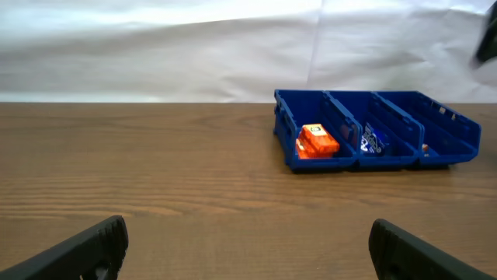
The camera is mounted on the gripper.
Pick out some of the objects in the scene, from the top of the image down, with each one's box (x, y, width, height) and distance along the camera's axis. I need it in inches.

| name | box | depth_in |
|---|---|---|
| blue plastic bin | [274, 89, 87, 81] | 19.2 |
| blue plastic bin | [377, 91, 104, 75] | 16.3 |
| blue plastic bin | [328, 91, 94, 76] | 15.7 |
| blue snack package | [361, 122, 32, 34] | 16.6 |
| orange snack package | [297, 124, 42, 34] | 15.3 |
| orange snack package | [296, 138, 15, 21] | 16.0 |
| blue snack package | [422, 144, 17, 13] | 17.6 |

